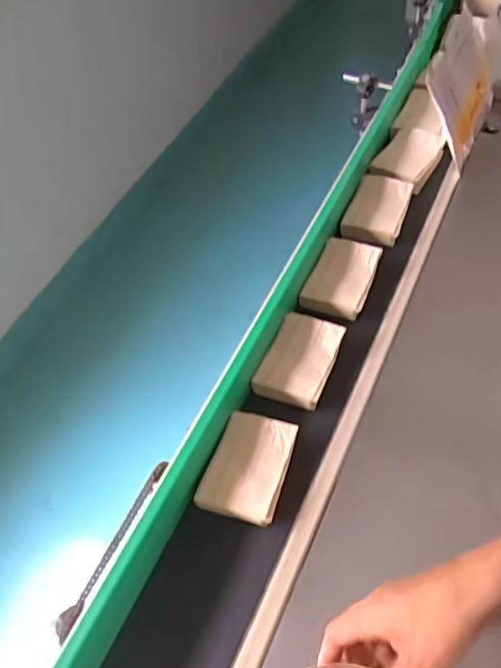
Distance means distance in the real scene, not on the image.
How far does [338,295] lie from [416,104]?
44.2cm

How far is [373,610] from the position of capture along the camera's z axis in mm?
365

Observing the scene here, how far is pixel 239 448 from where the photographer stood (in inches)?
21.31

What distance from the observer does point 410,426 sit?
1.10 m

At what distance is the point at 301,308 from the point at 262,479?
23.6cm

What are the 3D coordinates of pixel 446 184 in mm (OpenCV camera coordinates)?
(298, -215, 823)

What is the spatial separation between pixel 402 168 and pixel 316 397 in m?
0.40

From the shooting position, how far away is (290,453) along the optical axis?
0.53 meters

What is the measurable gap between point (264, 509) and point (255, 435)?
7.9 cm

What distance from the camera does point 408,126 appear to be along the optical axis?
2.850ft

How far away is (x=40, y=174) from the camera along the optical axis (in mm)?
2352

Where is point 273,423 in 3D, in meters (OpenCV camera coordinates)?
(0.027, 0.095, 0.544)

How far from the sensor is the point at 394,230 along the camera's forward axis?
2.359ft

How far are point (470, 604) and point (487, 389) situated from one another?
79.8 cm

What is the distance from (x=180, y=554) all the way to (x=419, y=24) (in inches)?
45.73

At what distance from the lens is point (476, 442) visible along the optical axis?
1.09 meters

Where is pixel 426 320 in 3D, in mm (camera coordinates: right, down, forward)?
(333, -16, 992)

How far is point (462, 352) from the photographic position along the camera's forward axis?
1.02 meters
